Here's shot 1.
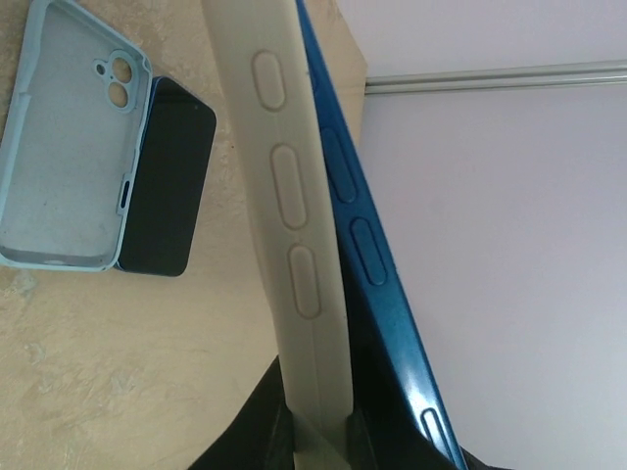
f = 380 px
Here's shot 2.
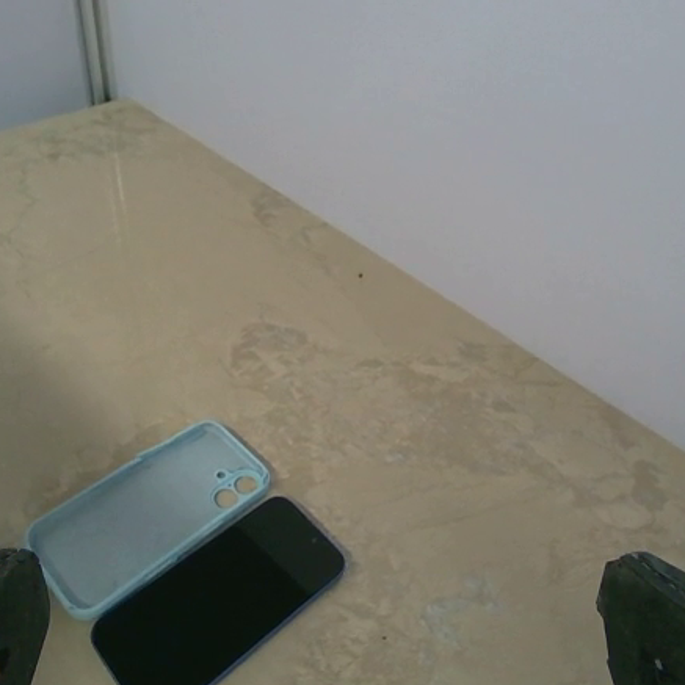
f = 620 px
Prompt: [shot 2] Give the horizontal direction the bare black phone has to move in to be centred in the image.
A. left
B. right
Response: B.

